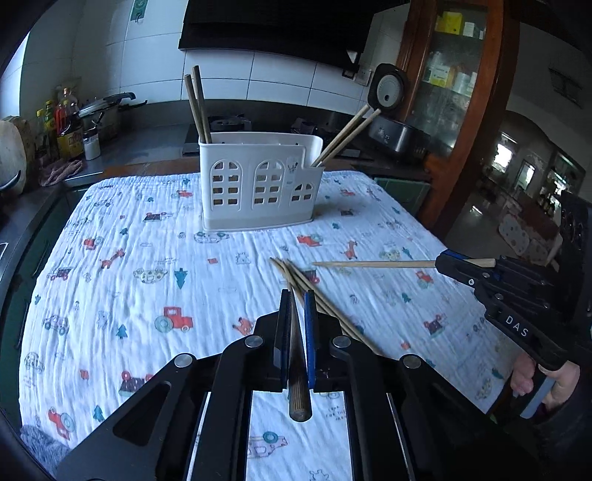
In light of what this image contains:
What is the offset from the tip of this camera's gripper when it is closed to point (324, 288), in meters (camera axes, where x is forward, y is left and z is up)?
(0.168, -0.034, -0.030)

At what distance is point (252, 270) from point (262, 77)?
3.429 ft

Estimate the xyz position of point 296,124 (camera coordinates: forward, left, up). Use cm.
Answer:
(99.0, 0.9, 54.3)

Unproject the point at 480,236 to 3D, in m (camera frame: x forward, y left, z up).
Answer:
(2.383, -2.466, 0.041)

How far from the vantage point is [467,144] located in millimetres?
798

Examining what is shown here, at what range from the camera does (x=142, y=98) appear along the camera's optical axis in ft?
2.410

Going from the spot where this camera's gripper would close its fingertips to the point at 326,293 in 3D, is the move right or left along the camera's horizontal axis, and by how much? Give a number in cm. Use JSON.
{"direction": "right", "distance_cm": 3.7}

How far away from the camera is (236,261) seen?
1.003 ft

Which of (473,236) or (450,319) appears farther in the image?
(473,236)

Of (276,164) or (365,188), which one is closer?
(276,164)

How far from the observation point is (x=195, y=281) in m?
0.266

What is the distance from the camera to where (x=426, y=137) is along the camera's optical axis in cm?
94.9

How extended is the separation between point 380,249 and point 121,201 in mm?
521

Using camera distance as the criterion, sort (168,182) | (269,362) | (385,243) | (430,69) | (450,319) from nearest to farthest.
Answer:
(269,362), (450,319), (385,243), (168,182), (430,69)

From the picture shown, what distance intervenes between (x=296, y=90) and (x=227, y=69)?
37.6cm

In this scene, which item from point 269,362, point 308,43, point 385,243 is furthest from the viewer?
point 308,43

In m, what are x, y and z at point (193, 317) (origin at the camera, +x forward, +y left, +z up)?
(0.227, 0.118, -0.088)

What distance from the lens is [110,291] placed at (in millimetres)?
215

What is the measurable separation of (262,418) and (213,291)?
0.525 ft

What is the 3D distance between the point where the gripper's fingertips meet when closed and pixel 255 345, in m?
0.058

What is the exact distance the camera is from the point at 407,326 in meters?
0.269

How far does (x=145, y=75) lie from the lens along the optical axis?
0.667 m

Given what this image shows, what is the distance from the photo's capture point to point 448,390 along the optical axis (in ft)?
0.151

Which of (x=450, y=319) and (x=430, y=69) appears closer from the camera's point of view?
(x=450, y=319)

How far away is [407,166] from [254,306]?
40.73 inches

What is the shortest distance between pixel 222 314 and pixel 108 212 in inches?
12.81

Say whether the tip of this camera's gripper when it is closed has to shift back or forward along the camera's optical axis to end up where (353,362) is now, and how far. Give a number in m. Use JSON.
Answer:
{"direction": "back", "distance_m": 0.066}
